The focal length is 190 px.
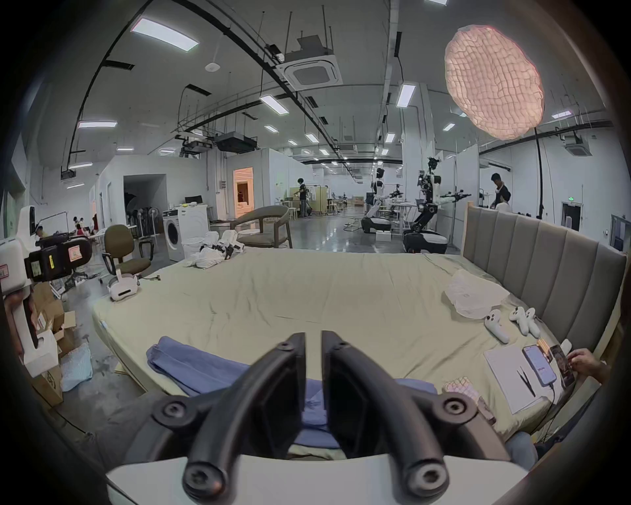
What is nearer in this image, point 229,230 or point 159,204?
point 229,230

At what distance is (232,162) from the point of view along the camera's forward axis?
7006 millimetres

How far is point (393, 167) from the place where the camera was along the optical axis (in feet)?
23.202

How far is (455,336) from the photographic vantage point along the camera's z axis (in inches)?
15.99

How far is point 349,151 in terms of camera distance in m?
7.450

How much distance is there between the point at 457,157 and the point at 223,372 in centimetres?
401.9

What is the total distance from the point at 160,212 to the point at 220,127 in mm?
4325

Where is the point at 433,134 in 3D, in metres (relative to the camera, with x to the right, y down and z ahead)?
(3.856, -3.879, 4.534)

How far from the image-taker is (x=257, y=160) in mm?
6928

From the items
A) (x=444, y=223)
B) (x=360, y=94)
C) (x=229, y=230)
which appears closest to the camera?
(x=229, y=230)

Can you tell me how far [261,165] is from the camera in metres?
6.952

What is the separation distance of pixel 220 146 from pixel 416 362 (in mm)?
8387

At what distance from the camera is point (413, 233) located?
2.558 meters

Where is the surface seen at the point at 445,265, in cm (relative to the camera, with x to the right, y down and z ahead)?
(74.4, 7.5, 90.6)

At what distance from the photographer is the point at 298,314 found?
583 millimetres

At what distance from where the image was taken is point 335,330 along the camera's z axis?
0.499m

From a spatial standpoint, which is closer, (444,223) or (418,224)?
(418,224)

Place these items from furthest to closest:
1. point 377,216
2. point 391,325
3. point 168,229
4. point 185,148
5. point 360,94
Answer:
point 185,148
point 360,94
point 377,216
point 168,229
point 391,325

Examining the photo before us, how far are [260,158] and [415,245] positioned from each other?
6.912 metres

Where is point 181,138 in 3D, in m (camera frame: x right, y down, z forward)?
(-5.395, -4.613, 5.306)

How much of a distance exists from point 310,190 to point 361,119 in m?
4.045

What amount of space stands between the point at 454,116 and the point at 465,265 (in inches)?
320.19
